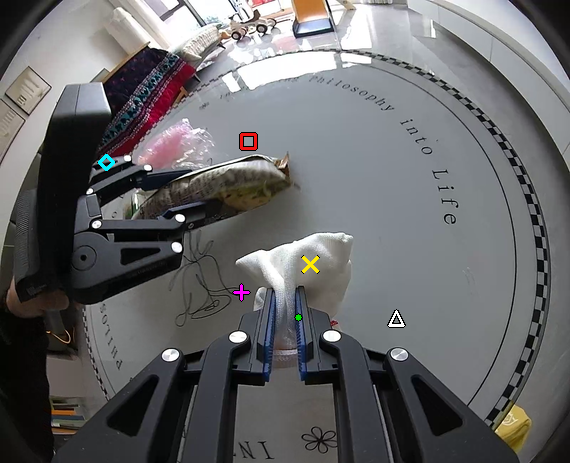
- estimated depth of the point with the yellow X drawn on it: 119 mm.
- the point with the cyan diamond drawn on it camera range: 137 mm.
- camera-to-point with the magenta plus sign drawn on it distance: 196 mm.
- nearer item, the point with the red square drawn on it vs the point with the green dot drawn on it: The point with the green dot drawn on it.
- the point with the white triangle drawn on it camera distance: 143 mm.
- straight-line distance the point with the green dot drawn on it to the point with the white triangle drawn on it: 99 mm.
